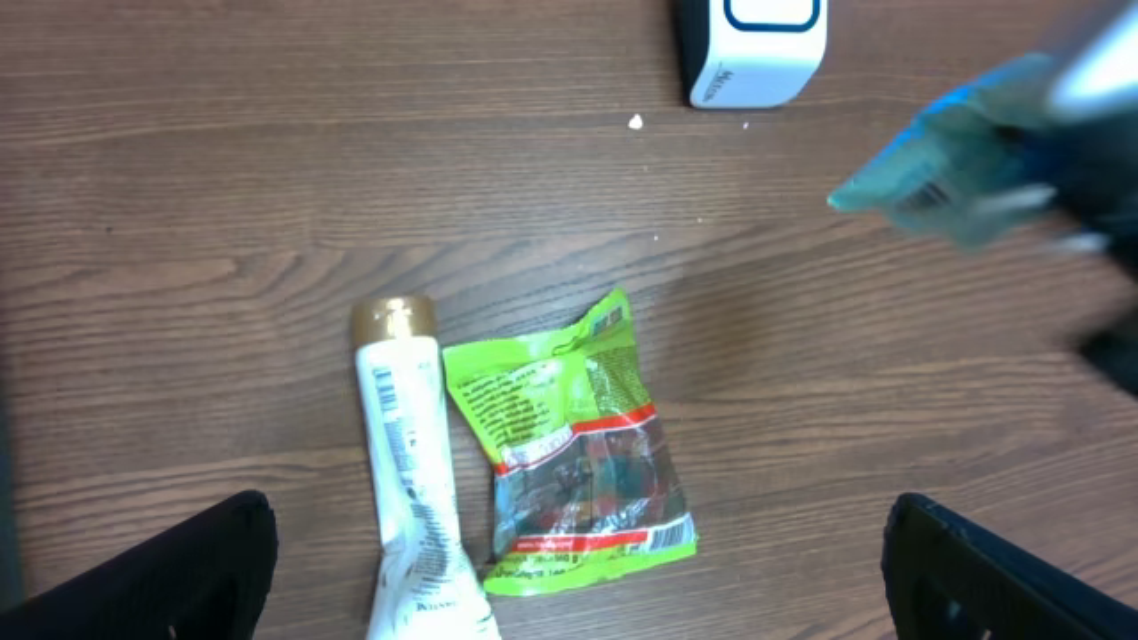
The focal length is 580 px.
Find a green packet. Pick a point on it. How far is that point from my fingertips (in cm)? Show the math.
Where the fingertips would meet: pixel (566, 526), depth ≈ 9.5 cm
Green packet: pixel (594, 523), depth ≈ 34.0 cm
Forward = object depth - fingertip depth = 34.0 - 9.5 = 24.5 cm
Right of the fingertips ≈ 1.4 cm
Down from the fingertips ≈ 8.5 cm
Straight-line distance = sqrt(forward^2 + right^2 + down^2) = sqrt(24.5^2 + 1.4^2 + 8.5^2) = 26.0 cm
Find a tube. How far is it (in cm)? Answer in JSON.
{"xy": [432, 605], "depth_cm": 30.4}
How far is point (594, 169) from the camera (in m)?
0.415
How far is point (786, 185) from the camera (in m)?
0.445
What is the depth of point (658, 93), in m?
0.437
